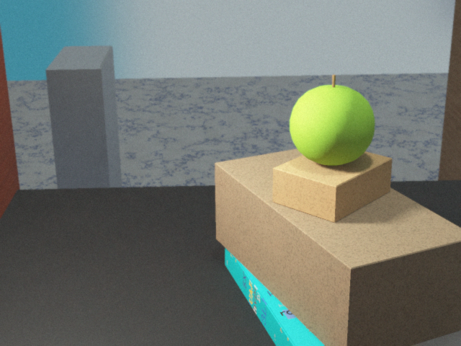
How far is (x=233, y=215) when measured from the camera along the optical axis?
2.345 feet

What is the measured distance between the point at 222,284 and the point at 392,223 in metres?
0.199

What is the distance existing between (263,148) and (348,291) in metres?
2.917

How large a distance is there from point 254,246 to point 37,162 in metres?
2.777

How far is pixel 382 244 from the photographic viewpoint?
571 mm

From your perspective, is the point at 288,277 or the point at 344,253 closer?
the point at 344,253

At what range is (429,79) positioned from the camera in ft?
14.989

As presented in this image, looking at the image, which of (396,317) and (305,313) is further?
(305,313)

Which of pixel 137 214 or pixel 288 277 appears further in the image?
pixel 137 214

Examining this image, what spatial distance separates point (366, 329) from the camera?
0.562 m

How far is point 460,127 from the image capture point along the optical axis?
8.668ft

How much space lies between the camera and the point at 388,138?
356.7cm

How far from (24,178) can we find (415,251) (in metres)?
2.768

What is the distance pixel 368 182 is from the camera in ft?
2.068

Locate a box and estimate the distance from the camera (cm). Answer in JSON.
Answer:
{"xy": [331, 185], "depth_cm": 59.7}

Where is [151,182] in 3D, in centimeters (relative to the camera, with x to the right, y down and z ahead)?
(-31.9, 3.6, 309.6)

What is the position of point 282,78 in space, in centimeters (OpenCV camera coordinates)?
(31.1, -56.7, 461.9)

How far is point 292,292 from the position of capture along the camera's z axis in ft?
2.058
